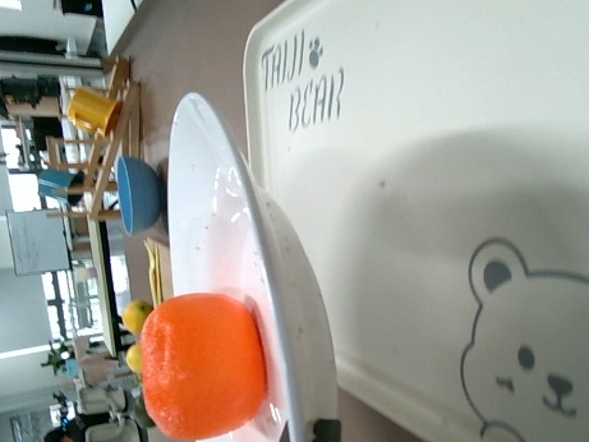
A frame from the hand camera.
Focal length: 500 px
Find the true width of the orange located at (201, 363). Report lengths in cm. 5.5
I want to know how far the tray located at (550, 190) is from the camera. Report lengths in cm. 19.7
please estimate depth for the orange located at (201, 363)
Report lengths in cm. 21.5
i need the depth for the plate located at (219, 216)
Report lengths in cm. 25.0
